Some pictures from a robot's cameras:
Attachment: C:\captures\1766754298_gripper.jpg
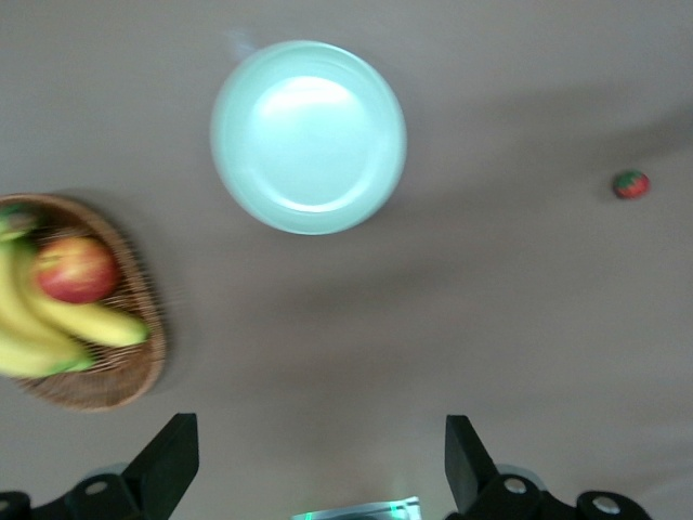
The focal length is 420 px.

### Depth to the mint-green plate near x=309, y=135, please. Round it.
46 centimetres.

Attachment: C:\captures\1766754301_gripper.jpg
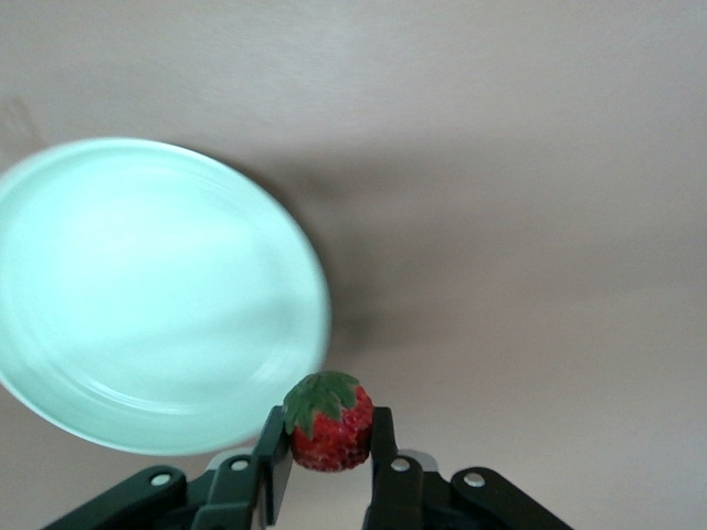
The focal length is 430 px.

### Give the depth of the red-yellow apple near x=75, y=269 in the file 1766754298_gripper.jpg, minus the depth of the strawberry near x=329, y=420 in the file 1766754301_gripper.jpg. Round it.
32 centimetres.

